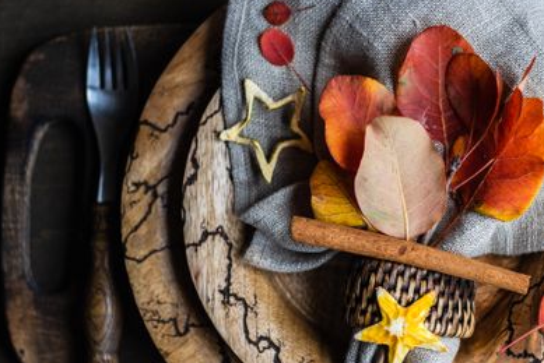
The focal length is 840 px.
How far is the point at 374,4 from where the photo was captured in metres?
0.61

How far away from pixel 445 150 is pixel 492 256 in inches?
4.0

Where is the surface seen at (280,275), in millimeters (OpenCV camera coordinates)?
(7, 73, 652)

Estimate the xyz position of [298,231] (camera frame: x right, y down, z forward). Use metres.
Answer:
(0.02, 0.03, 0.58)

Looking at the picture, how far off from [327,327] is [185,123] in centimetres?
19

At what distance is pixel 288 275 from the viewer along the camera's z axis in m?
0.66

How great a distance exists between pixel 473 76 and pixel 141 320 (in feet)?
1.12

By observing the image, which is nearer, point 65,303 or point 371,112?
point 371,112

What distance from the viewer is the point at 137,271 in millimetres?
656

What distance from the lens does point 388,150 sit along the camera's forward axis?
0.54 m

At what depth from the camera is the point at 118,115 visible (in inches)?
28.1

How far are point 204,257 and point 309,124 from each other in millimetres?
125

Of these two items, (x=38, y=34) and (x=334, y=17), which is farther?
(x=38, y=34)

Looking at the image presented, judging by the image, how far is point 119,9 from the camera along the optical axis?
77cm

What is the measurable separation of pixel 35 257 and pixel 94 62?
0.18 metres

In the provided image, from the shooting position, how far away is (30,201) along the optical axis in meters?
0.76

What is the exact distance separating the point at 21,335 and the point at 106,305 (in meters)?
0.10

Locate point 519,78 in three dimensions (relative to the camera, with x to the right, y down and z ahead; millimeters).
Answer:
(175, -73, 582)

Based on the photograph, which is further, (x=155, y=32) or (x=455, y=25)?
(x=155, y=32)

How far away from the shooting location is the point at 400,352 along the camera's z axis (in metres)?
0.56

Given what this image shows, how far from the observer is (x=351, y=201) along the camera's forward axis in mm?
577
